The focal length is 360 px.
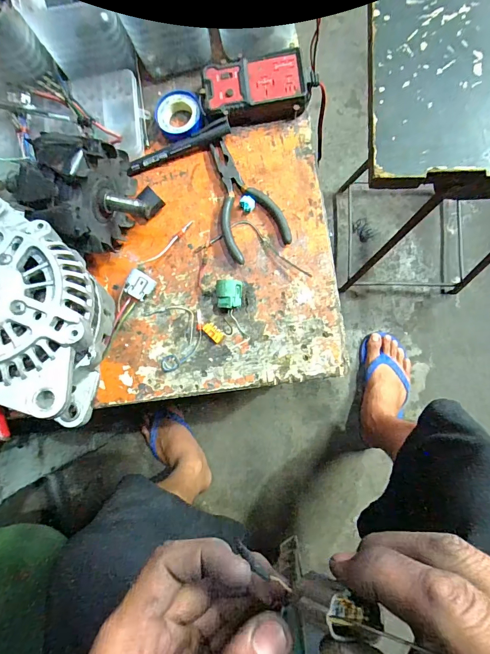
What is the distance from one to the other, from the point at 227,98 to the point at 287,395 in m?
0.62

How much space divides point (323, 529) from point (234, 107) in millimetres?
851

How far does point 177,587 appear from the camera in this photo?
0.18m

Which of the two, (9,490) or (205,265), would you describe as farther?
(9,490)

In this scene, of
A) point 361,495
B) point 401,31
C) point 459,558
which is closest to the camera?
point 459,558

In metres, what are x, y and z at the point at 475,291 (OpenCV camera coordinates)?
(0.540, -0.084, 0.833)

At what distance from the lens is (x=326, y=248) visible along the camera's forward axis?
0.37 meters

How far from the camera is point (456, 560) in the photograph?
0.438ft

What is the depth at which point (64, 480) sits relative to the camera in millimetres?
861

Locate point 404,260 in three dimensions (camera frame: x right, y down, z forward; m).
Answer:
(0.381, -0.159, 0.851)

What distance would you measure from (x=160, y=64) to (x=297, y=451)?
2.472ft

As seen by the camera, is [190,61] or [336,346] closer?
[336,346]

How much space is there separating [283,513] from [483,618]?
2.621 ft

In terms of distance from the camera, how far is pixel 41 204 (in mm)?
309

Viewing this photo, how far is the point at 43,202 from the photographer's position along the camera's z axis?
1.007 feet

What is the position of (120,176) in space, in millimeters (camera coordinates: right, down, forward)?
(-128, -154, 363)

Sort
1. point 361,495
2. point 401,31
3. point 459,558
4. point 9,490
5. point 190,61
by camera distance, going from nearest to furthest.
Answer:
point 459,558, point 401,31, point 190,61, point 9,490, point 361,495

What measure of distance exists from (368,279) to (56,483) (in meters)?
0.89

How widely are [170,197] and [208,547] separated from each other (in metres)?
0.34

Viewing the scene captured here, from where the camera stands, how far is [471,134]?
34.3cm

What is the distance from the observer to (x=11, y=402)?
0.851 feet

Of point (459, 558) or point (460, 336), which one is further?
point (460, 336)

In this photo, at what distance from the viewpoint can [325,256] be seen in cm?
37.0
